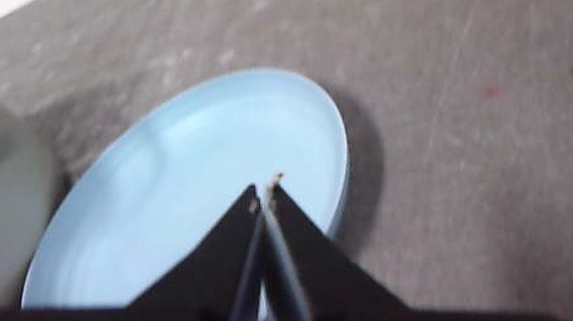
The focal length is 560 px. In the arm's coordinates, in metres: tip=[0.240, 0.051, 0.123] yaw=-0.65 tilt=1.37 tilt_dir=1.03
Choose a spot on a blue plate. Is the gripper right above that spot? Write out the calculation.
Blue plate: pixel (160, 186)
Spot straight below the gripper: below the picture
Offset right in the picture ~ -0.131 m
Offset up in the picture ~ 0.166 m
Picture right, in the arm's axes = (cos(yaw), sin(yaw)) = (cos(-0.65), sin(-0.65)) = (0.796, -0.605)
Picture up, in the arm's axes = (-sin(yaw), cos(yaw)) = (0.605, 0.796)
Move = offset right * picture right + offset up * picture up = -0.131 * (0.796, -0.605) + 0.166 * (0.605, 0.796) = (-0.004, 0.211) m
Target = tip + move = (0.240, 0.051) + (-0.004, 0.211) = (0.236, 0.262) m
Length of the move = sqrt((-0.004)**2 + 0.211**2) = 0.211 m
Lined up (within 0.02 m)? 0.211 >= 0.02, so no
